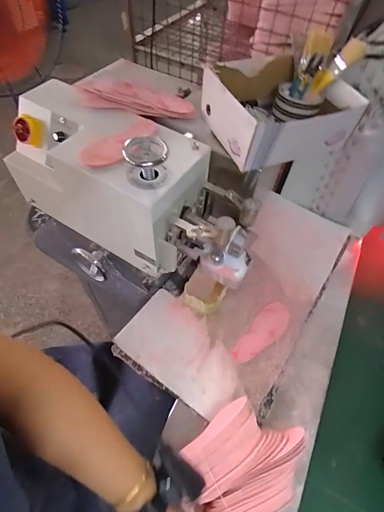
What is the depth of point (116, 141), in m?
0.483
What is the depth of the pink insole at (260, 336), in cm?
59.7
